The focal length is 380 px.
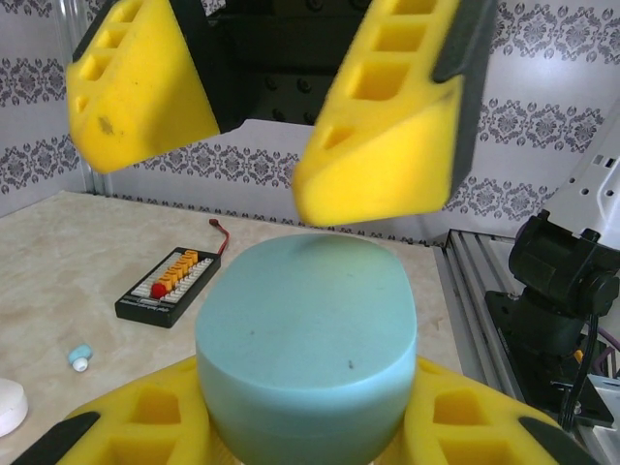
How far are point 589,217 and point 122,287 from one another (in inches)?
19.96

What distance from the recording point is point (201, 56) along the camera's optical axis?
0.487 ft

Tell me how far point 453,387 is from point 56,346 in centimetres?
42.1

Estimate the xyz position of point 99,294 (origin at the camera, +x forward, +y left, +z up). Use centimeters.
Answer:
(45.8, 24.7, -7.1)

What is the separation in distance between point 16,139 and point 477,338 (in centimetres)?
76.0

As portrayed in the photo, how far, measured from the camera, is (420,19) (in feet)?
0.27

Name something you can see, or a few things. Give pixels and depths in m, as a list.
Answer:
- worktop (87, 262): 0.519 m
- pale blue charging case (310, 329): 0.062 m
- pale blue earbud (79, 357): 0.351 m

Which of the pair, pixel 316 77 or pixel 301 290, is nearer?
pixel 301 290

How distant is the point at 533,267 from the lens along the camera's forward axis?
0.37 metres

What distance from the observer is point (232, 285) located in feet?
0.25

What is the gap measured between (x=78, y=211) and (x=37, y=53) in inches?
10.75

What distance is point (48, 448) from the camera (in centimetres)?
5.4

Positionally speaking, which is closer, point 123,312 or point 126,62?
point 126,62

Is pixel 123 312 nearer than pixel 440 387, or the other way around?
pixel 440 387

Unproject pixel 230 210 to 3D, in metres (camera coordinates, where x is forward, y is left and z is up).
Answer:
(0.791, 0.152, 0.052)

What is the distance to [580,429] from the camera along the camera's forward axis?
33.8cm

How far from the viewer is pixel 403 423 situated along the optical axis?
2.49 inches

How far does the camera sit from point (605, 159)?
0.33m
